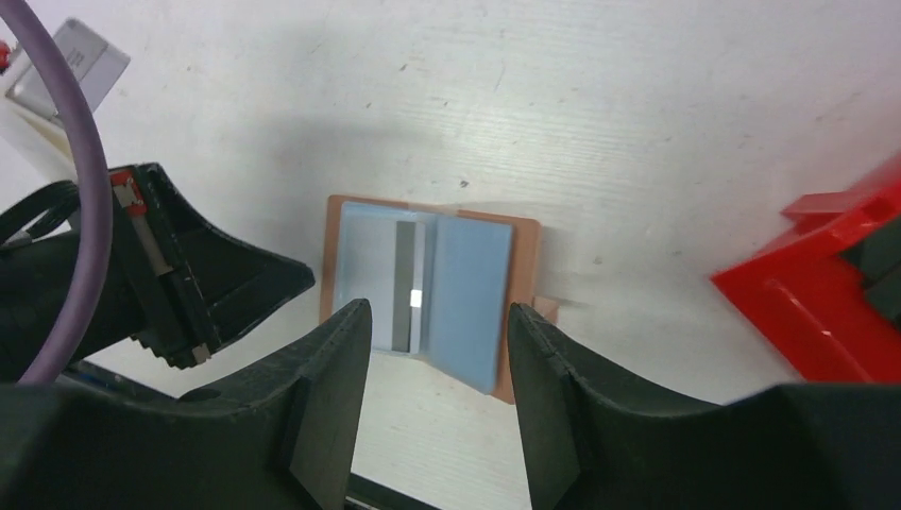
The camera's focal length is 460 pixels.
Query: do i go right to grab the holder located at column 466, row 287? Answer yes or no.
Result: yes
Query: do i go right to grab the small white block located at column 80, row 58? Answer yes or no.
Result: no
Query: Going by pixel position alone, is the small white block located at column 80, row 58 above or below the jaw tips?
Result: above
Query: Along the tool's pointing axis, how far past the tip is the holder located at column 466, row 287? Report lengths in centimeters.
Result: ~7.9 centimeters
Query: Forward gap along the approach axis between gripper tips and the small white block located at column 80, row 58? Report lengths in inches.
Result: ~3.8 inches
